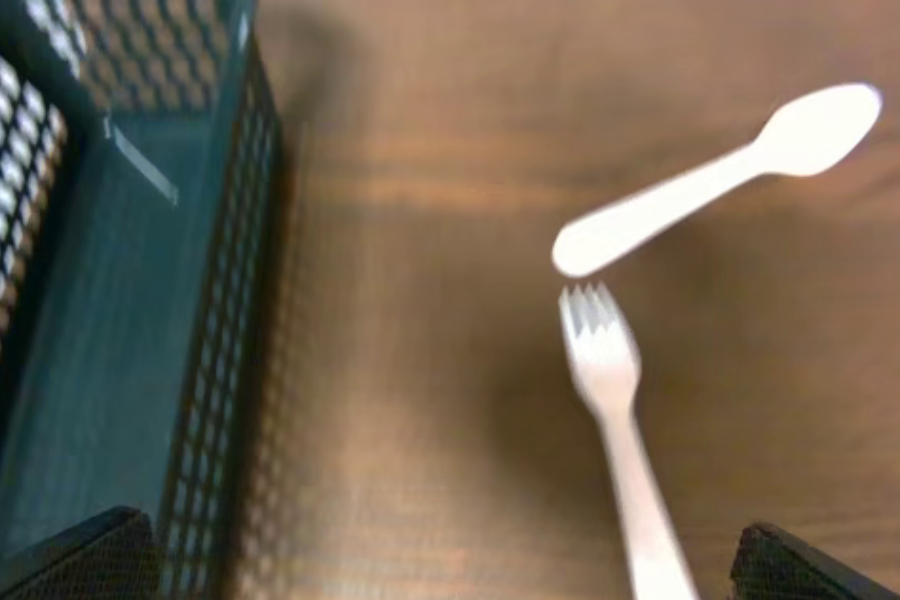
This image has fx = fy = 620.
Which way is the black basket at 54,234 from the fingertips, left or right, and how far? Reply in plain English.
18.0 cm to the left or so.

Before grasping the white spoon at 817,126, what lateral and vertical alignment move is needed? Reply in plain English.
It needs 17.2 cm to the right and 4.4 cm up.

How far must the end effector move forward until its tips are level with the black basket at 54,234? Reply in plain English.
Roughly 20.6 cm.

